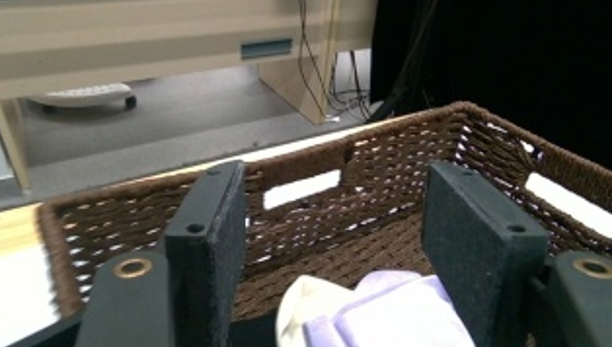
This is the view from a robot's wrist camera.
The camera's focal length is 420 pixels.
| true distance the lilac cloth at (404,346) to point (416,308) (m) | 0.03 |
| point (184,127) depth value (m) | 1.84 |
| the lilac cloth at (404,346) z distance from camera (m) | 0.28 |
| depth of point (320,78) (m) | 1.85 |
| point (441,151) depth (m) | 0.44 |
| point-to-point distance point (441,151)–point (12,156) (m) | 1.43 |
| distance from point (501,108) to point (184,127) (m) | 1.28 |
